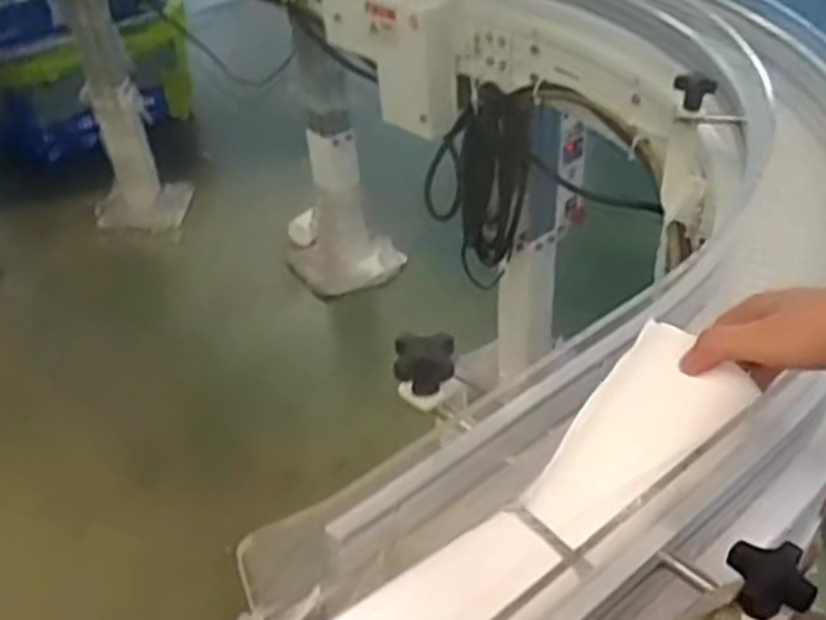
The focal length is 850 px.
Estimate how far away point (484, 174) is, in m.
1.511
